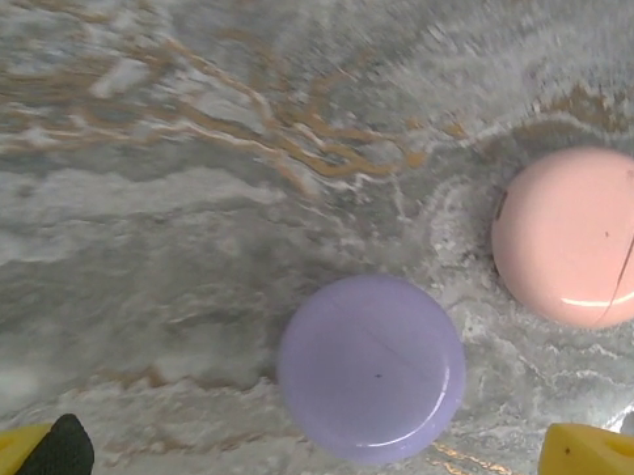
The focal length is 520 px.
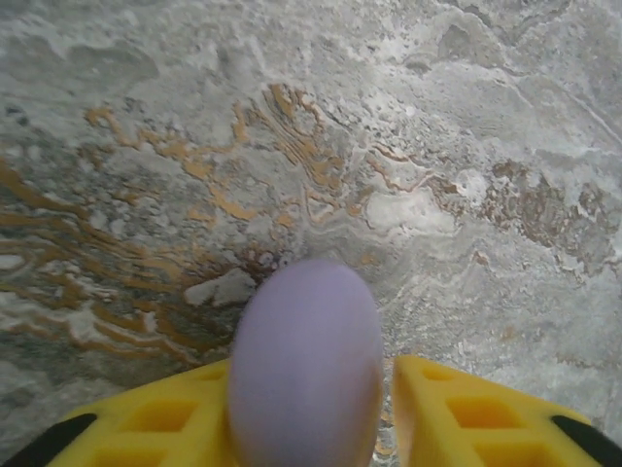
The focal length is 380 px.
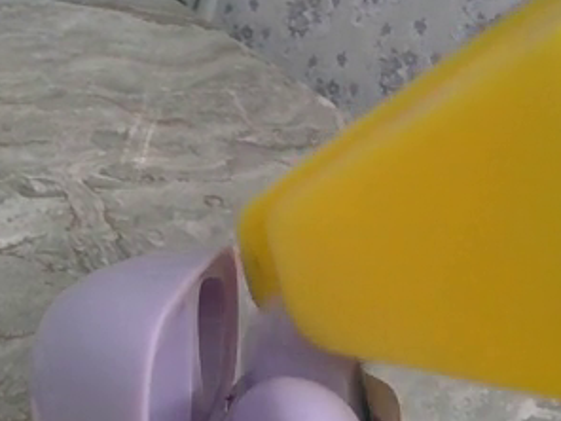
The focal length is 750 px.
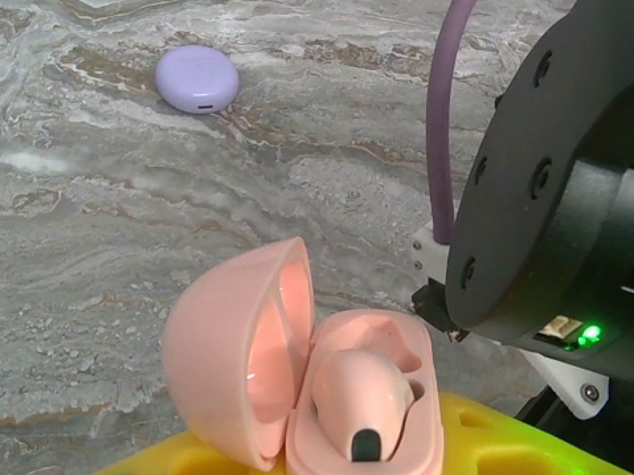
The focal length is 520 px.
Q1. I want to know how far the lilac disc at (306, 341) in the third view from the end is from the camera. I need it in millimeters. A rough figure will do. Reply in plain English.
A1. 64 mm, roughly.

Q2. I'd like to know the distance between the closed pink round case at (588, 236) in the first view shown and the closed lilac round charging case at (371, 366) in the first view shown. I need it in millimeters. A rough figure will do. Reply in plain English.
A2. roughly 66 mm

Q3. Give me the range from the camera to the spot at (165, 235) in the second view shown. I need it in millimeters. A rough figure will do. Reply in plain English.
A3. I'd say 82 mm.

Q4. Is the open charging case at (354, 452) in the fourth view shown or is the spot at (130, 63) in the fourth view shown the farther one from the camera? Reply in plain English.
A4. I'd go with the spot at (130, 63) in the fourth view shown.

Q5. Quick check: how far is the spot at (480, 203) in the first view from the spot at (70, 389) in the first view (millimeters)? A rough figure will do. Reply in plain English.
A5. approx 131 mm

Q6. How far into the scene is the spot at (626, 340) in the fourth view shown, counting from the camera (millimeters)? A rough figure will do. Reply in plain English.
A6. 75 mm, roughly.

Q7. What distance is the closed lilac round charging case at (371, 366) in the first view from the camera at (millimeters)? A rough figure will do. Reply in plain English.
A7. Close to 131 mm.

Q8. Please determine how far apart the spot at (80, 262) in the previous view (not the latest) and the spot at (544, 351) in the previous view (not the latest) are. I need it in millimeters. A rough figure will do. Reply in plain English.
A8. It comes to 325 mm.

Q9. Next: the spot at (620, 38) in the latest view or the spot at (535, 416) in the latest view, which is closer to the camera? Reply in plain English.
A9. The spot at (620, 38) in the latest view, by the look of it.

